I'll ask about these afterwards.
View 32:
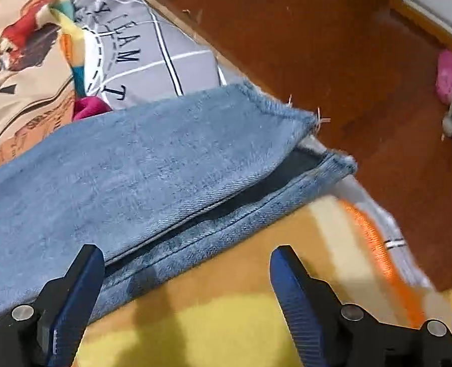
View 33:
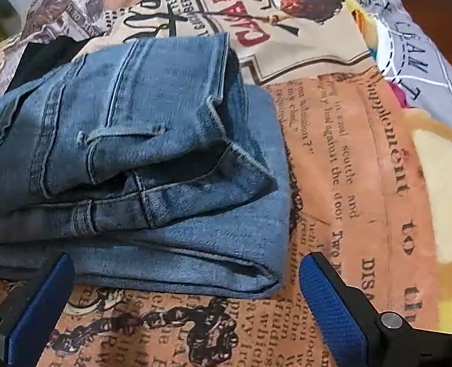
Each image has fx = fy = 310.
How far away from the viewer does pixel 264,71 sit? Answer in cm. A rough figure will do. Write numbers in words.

thirty-two centimetres

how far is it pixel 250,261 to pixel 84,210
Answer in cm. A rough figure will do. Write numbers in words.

nine centimetres

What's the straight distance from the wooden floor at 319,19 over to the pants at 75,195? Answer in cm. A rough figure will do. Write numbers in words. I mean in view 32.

one hundred twelve centimetres

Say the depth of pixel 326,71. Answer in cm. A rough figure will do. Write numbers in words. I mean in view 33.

thirty centimetres

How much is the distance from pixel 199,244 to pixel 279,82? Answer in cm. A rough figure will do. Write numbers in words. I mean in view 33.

twenty-two centimetres

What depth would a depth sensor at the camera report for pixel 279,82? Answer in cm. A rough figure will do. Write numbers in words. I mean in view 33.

thirty-one centimetres

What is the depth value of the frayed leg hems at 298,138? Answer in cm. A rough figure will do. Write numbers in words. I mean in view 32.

sixteen centimetres

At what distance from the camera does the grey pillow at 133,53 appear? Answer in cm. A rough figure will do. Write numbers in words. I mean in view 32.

thirty-one centimetres

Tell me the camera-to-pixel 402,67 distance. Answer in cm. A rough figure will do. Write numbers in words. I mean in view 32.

eighty-three centimetres

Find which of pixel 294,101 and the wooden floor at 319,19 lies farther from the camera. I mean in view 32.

the wooden floor at 319,19

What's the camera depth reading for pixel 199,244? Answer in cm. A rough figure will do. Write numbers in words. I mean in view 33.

fifteen centimetres

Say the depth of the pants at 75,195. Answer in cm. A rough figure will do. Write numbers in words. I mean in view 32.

seventeen centimetres

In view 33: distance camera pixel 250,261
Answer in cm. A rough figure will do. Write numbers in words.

fifteen centimetres

